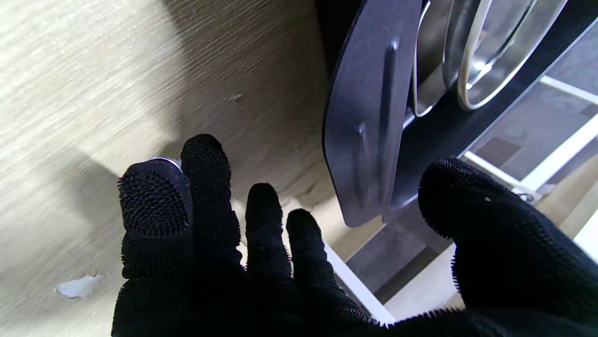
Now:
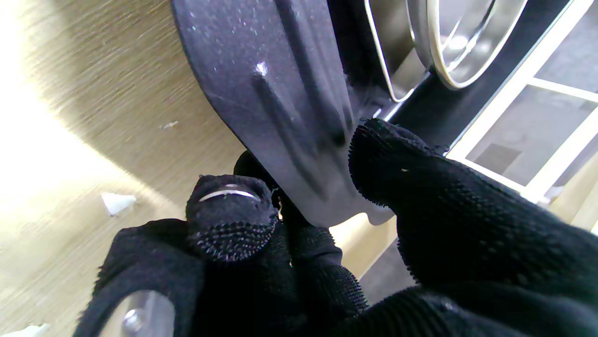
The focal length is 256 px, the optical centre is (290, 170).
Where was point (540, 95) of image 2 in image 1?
[545, 95]
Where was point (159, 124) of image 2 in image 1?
[224, 96]
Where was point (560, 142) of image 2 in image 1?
[559, 141]
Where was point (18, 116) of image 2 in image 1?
[110, 78]
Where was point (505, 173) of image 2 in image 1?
[502, 167]
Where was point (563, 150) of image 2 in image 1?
[560, 150]
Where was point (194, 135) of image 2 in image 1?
[251, 109]
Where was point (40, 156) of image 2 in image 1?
[122, 118]
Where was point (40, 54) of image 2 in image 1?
[138, 17]
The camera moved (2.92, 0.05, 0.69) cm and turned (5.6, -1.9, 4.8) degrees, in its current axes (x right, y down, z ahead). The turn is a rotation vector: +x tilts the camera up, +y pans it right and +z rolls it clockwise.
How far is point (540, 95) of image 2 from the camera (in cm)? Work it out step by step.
In image 1: (545, 95)
Lens distortion: small
Without the rotation = (545, 95) rotated by (-5.6, 1.9, -4.8) degrees = (549, 98)
Disparity in x = 549 - 540 = 9 px, too small to triangulate
Depth: about 54.2 cm
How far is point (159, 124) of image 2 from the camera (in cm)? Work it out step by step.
In image 1: (224, 96)
Lens distortion: small
Without the rotation = (224, 96) rotated by (-5.6, 1.9, -4.8) degrees = (230, 128)
Disparity in x = 230 - 159 = 71 px
Pixels from centre = 230 - 290 = -60 px
Depth = (focal length * move right - pixels from centre * move ahead) / disparity = (256 * 2.92 - (-60) * 0.69) / 71 = (747.52 - (-41.4)) / 71 = 788.92 / 71 = 11.1 cm
